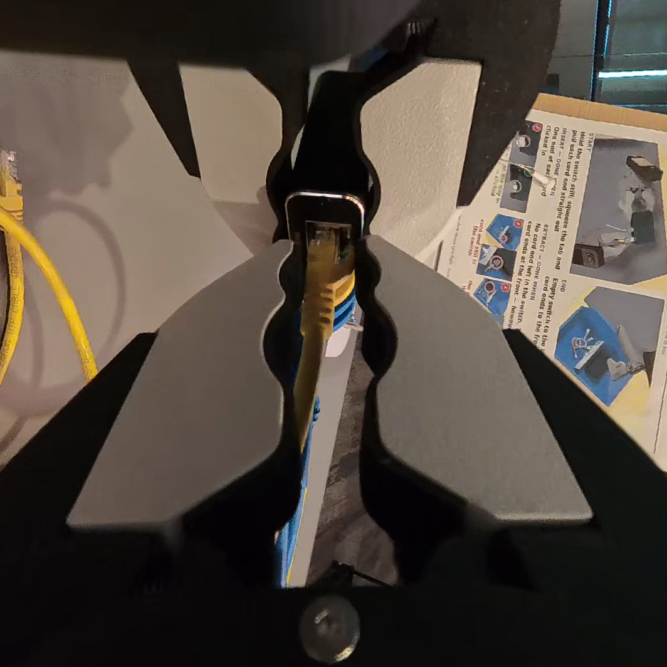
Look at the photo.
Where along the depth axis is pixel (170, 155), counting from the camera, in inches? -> Approximately 13.0 in
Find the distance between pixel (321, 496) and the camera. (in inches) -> Approximately 26.8 in
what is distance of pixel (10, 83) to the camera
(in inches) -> Approximately 9.2 in
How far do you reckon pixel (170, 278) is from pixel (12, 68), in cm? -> Approximately 15.8 cm
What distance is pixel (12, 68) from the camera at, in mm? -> Approximately 233 mm
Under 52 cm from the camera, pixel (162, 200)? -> Yes
